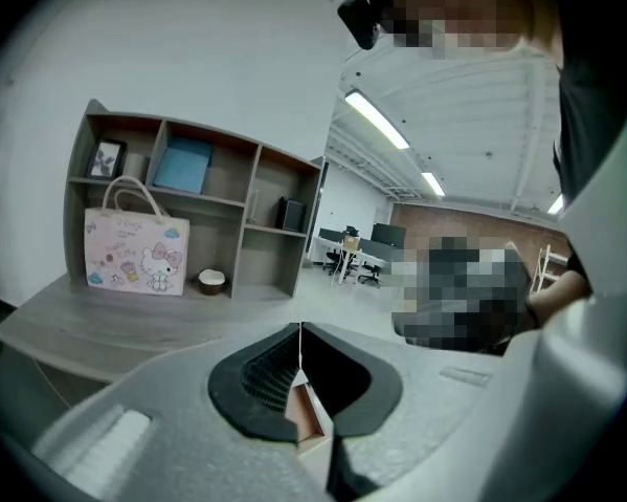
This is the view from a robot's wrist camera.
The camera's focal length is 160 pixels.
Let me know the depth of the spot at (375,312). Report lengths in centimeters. 220.0 centimeters
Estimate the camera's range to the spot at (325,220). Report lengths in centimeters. 388.8 centimeters
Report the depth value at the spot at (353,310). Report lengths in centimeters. 212.6 centimeters
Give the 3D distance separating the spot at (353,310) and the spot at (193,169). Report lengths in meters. 2.260 meters
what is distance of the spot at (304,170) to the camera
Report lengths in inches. 24.7 inches
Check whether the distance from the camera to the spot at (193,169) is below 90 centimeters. yes
